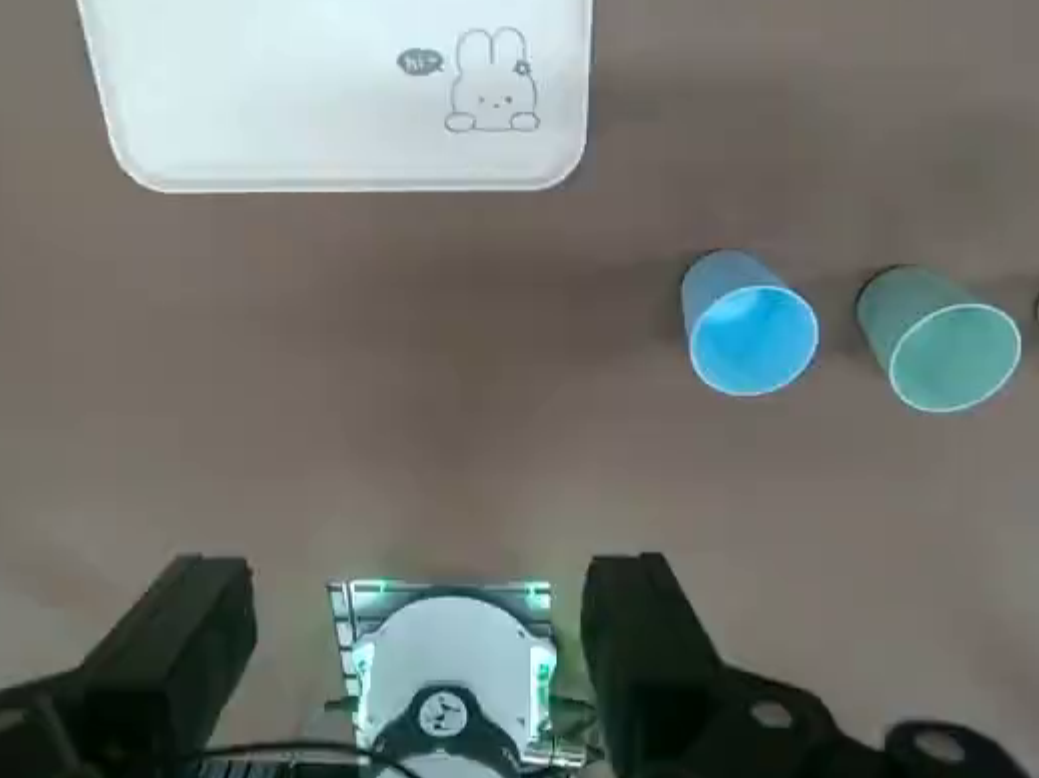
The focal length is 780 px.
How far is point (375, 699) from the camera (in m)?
0.621
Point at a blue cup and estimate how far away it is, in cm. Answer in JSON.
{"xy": [749, 323], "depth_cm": 52.9}
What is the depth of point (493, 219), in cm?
52.5
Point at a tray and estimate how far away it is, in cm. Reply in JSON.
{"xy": [331, 21], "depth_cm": 47.1}
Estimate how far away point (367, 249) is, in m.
0.539
